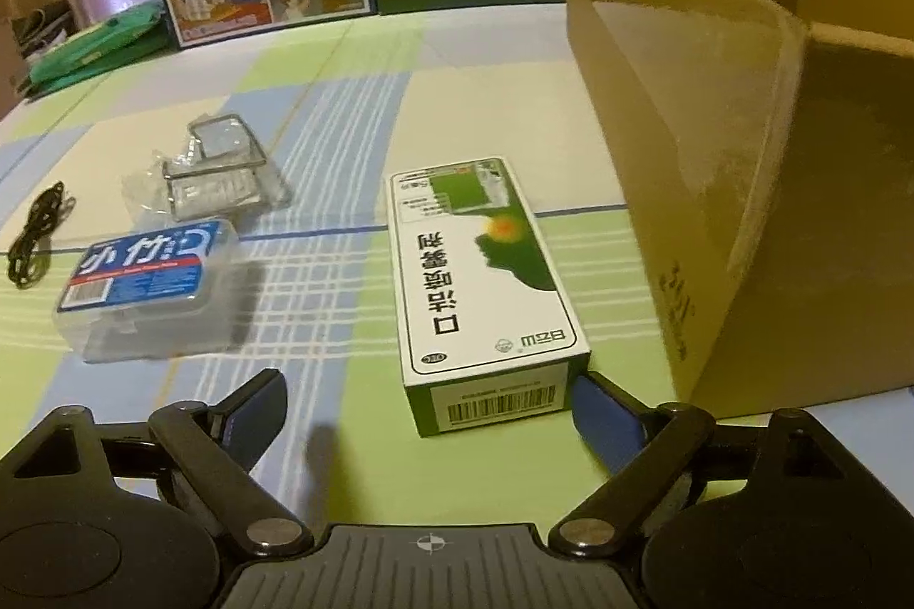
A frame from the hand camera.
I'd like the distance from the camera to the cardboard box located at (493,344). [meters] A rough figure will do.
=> 0.15m
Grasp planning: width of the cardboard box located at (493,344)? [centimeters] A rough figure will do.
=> 5cm
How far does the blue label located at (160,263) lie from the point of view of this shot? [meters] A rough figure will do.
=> 0.20m
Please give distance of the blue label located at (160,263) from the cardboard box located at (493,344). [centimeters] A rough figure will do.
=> 14cm
